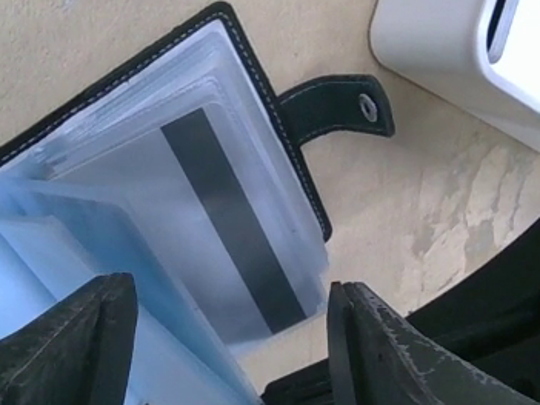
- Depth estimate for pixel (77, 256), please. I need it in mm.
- Pixel (77, 256) sits about 167 millimetres away.
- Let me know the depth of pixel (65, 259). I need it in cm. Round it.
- 17 centimetres from the camera.
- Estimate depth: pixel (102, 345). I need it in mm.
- I'd say 125 millimetres.
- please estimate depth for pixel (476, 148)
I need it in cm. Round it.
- Close to 32 centimetres.
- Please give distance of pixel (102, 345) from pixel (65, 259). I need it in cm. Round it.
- My estimate is 5 centimetres.
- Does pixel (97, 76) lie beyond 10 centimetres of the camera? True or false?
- true
